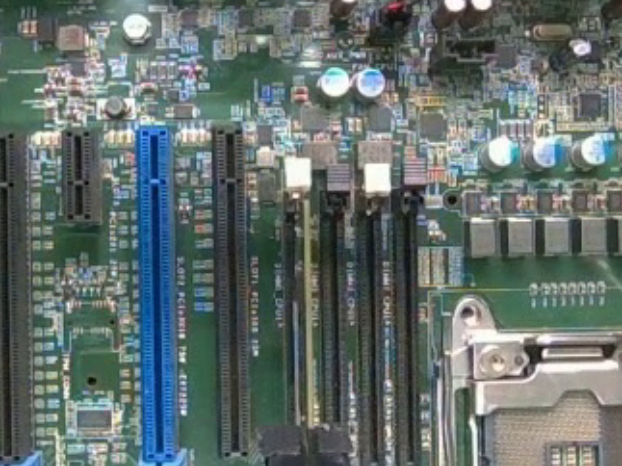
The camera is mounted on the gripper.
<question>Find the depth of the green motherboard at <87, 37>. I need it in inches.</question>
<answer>8.3</answer>
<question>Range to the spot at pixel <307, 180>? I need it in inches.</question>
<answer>7.8</answer>
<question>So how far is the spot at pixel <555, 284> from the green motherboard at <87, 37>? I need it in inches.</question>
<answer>6.0</answer>
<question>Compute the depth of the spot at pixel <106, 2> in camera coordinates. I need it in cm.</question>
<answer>21.2</answer>
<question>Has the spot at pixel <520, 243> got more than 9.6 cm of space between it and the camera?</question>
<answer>Yep</answer>
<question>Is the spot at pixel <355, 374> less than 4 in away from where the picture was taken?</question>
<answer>Nope</answer>
